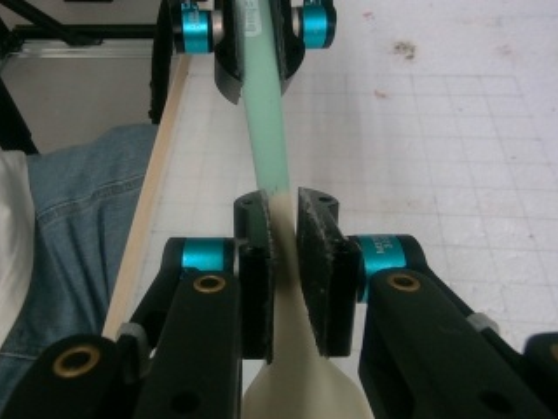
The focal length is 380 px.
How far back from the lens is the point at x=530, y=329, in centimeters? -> 19.2 cm
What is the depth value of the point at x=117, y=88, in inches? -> 48.5 in
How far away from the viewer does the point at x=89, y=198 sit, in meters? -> 0.312 m
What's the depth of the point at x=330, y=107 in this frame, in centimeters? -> 27.2 cm
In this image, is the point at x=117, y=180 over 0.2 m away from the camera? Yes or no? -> yes
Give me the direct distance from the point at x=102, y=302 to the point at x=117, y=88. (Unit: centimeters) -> 112.3 cm
